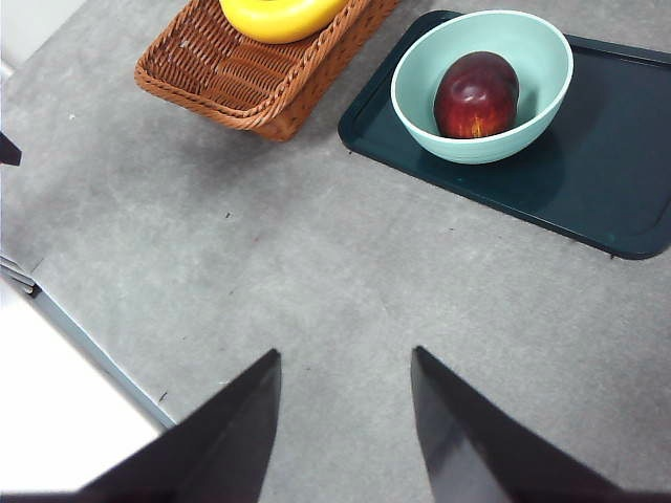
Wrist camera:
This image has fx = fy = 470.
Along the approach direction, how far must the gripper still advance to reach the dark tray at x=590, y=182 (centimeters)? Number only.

21.6

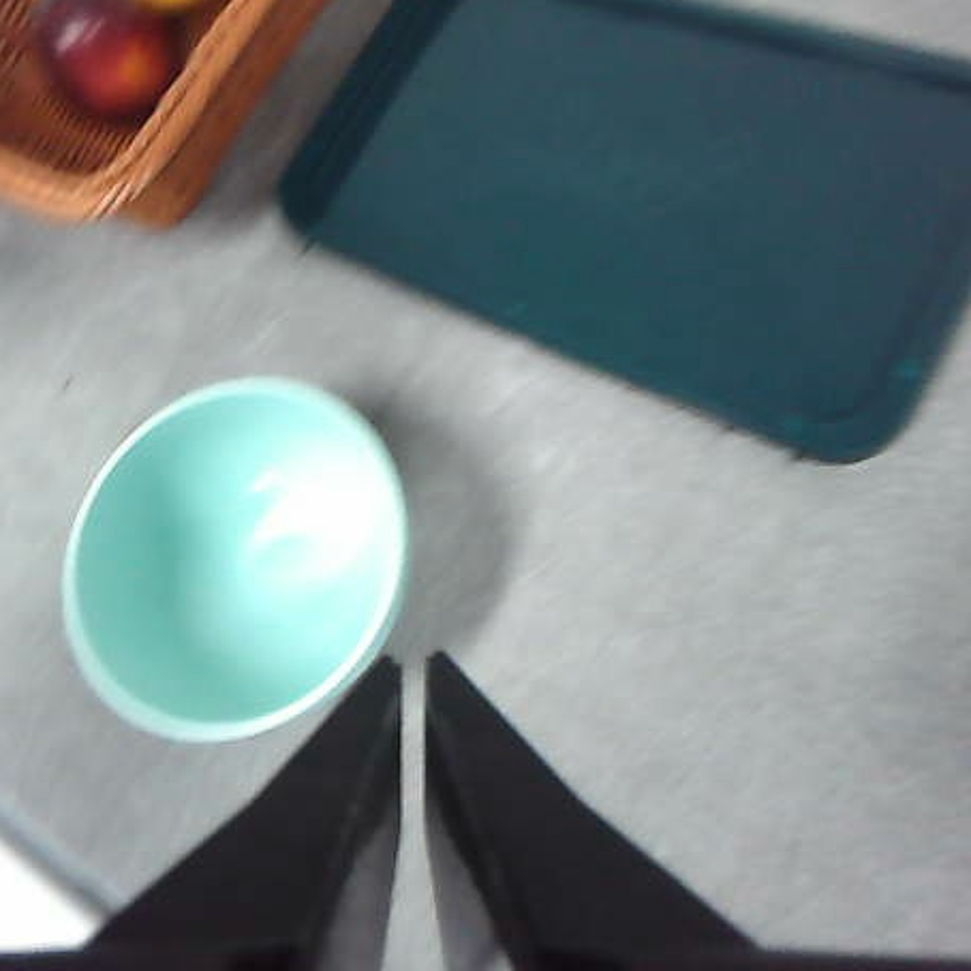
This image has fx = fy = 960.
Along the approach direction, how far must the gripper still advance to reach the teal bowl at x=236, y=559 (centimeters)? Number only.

23.1

